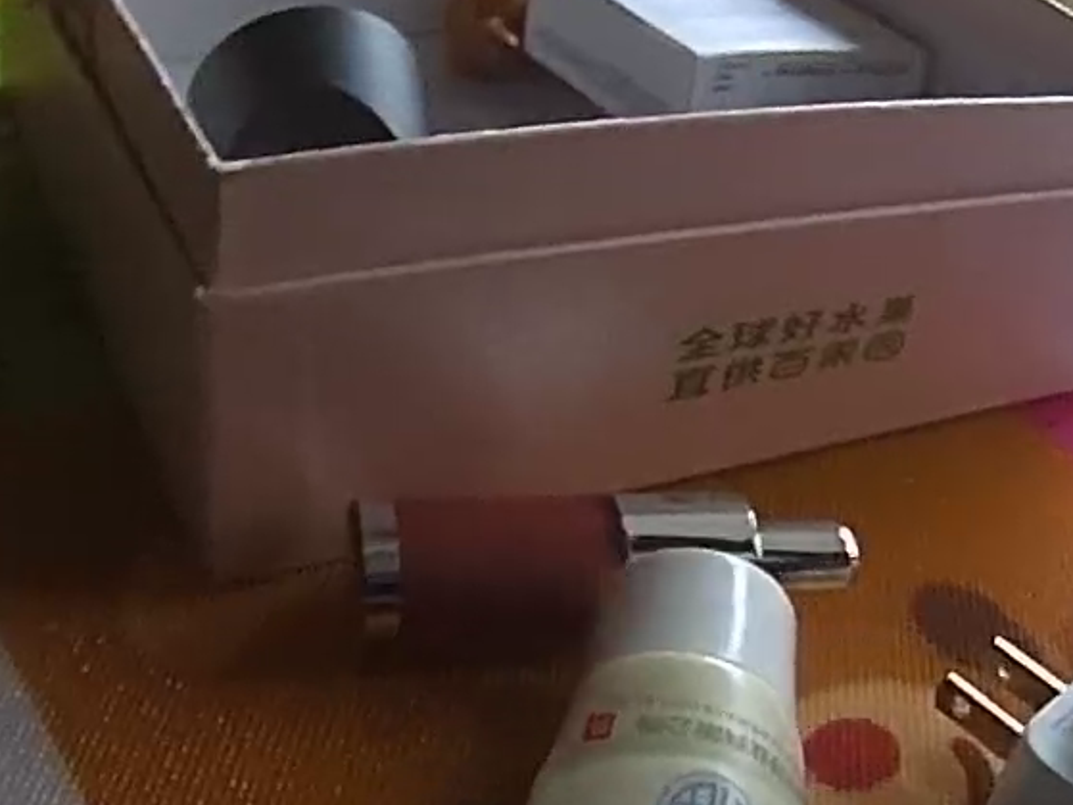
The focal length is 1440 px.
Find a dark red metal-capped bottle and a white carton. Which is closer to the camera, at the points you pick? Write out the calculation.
Dark red metal-capped bottle: pixel (501, 550), depth ≈ 19.7 cm
White carton: pixel (724, 24), depth ≈ 30.0 cm
Comparison: 19.7 < 30.0
Closer to the camera: dark red metal-capped bottle
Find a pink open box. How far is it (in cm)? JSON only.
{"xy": [724, 243], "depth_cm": 21.1}
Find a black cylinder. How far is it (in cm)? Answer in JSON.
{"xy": [308, 81], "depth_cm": 24.1}
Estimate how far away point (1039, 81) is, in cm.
29.2
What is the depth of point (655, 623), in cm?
16.5
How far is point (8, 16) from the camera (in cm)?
29.2
